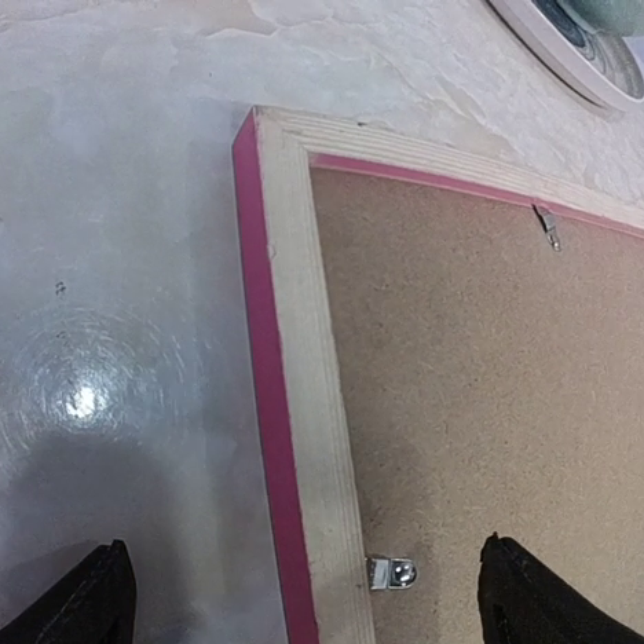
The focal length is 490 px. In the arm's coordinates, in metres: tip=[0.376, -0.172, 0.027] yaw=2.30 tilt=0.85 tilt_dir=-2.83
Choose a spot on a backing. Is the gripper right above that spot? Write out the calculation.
Backing: pixel (545, 413)
Going straight down, the gripper lands at: (297, 568)
Offset right in the image ≈ 0.094 m
Offset up in the image ≈ 0.036 m
Image right, in the arm's axes = (cos(yaw), sin(yaw)) = (cos(2.30), sin(2.30)) = (-0.666, 0.746)
Image up, in the arm's axes = (-sin(yaw), cos(yaw)) = (-0.746, -0.666)
Move = offset right * image right + offset up * image up = 0.094 * (-0.666, 0.746) + 0.036 * (-0.746, -0.666) = (-0.089, 0.046) m
Target = tip + move = (0.376, -0.172) + (-0.089, 0.046) = (0.287, -0.126) m
Distance to move = sqrt((-0.089)^2 + 0.046^2) = 0.100 m
Lined up (within 0.02 m)? 0.100 >= 0.02, so no
